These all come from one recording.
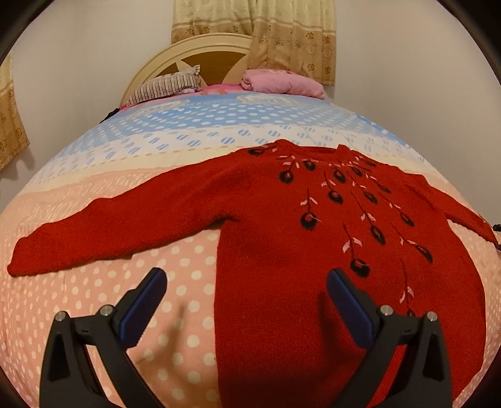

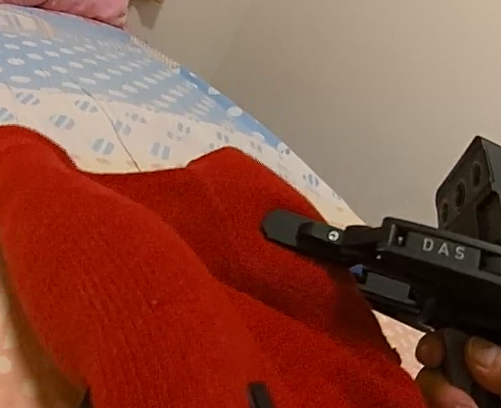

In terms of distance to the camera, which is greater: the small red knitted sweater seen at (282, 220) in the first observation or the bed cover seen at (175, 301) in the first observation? Probably the small red knitted sweater.
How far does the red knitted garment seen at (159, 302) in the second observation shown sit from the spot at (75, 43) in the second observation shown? ~83.1cm
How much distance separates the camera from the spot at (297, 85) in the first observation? The spot at (297, 85) in the first observation sits about 105.8cm away.
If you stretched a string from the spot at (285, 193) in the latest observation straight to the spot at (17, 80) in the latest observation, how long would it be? roughly 43.8cm
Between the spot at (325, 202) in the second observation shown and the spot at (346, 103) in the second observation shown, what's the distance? My estimate is 99.4cm.
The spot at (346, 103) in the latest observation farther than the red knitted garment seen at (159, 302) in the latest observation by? My estimate is 140.6cm.
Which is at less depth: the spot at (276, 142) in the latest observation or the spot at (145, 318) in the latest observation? Going with the spot at (145, 318) in the latest observation.
